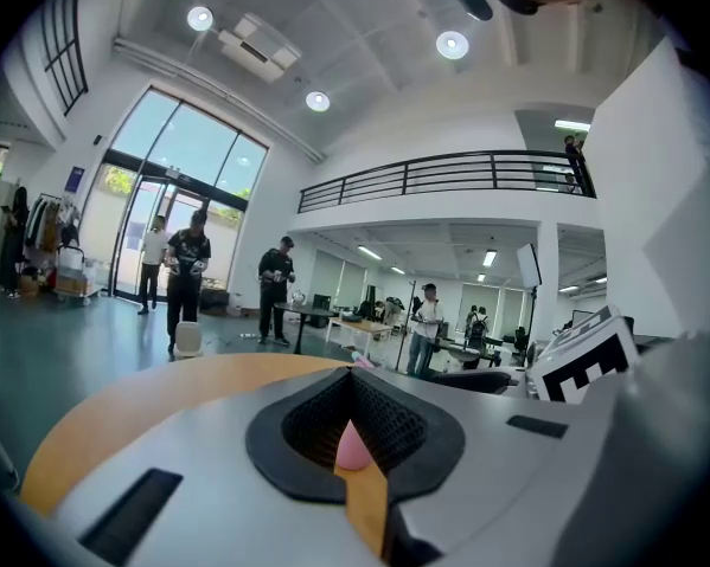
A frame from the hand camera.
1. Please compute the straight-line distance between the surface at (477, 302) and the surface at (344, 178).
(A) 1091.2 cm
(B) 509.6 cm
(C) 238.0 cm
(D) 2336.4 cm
(B) 509.6 cm
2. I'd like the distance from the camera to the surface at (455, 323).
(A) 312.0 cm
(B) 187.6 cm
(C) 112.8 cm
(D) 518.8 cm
(D) 518.8 cm
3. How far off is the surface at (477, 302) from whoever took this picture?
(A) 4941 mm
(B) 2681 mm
(A) 4941 mm
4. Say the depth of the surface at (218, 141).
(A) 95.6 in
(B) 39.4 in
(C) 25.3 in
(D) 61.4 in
(A) 95.6 in
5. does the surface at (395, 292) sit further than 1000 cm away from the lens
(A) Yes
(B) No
(B) No
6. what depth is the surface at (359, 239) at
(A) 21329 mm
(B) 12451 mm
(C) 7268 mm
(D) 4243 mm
(D) 4243 mm
